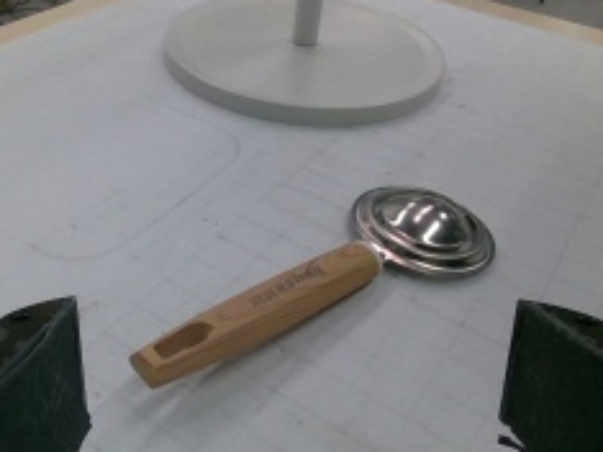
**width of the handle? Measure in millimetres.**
20 mm

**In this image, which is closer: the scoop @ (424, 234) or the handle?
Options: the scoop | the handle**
the handle

